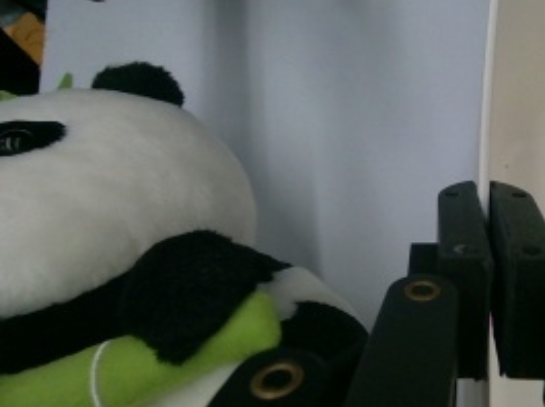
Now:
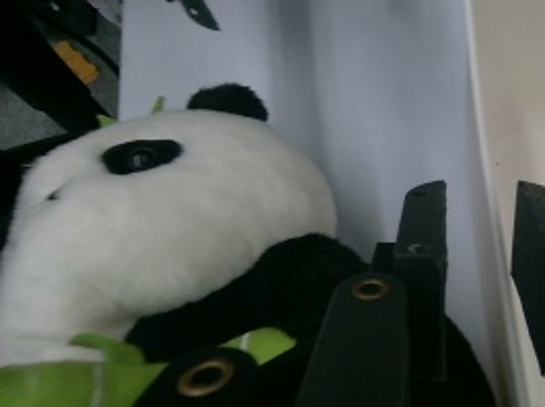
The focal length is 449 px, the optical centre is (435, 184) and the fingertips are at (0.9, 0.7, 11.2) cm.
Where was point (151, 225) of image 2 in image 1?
[6, 216]
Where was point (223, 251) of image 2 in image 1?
[98, 248]
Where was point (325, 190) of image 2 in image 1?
[244, 183]
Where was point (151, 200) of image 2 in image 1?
[11, 188]
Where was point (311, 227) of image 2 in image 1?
[210, 222]
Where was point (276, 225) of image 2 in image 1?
[168, 219]
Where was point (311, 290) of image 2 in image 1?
[180, 295]
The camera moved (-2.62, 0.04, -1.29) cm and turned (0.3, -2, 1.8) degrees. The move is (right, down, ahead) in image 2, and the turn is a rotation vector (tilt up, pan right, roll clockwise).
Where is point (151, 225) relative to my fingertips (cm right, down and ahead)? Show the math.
Match in image 1: (6, 216)
Lens distortion: small
With the camera's turn undone = (6, 216) rotated by (-0.3, 2, -1.8) degrees = (36, 230)
Shift in x = 36 - 151 = -115 px
Pixels from centre = 36 - 435 = -399 px
Depth = (focal length × move right - pixels from centre × move ahead) / shift = (449 × (-2.62) - (-399) × (-1.29)) / (-115) = (-1176.38 - 514.71) / (-115) = -1691.09 / (-115) = 14.7 cm
Right of the camera = (x - centre x) × depth / focal length = (151 - 435) × 14.7 / 449 = -9.3 cm
Down from the camera = (y - centre y) × depth / focal length = (225 - 184) × 14.7 / 449 = 1.3 cm
Offset = (right, down, depth) - fingertips = (-9.3, 1.3, 14.7) - (0.9, 0.7, 11.2) = (-10.2, 0.6, 3.5) cm
Between the fingers? no
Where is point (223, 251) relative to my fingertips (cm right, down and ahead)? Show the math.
Match in image 1: (98, 248)
Lens distortion: small
With the camera's turn undone = (98, 248) rotated by (-0.3, 2, -1.8) degrees = (124, 259)
Shift in x = 124 - 223 = -99 px
Pixels from centre = 124 - 435 = -311 px
Depth = (focal length × move right - pixels from centre × move ahead) / shift = (449 × (-2.62) - (-311) × (-1.29)) / (-99) = (-1176.38 - 401.19) / (-99) = -1577.57 / (-99) = 15.9 cm
Right of the camera = (x - centre x) × depth / focal length = (223 - 435) × 15.9 / 449 = -7.5 cm
Down from the camera = (y - centre y) × depth / focal length = (251 - 184) × 15.9 / 449 = 2.4 cm
Offset = (right, down, depth) - fingertips = (-7.5, 2.4, 15.9) - (0.9, 0.7, 11.2) = (-8.4, 1.7, 4.7) cm
Between the fingers? no
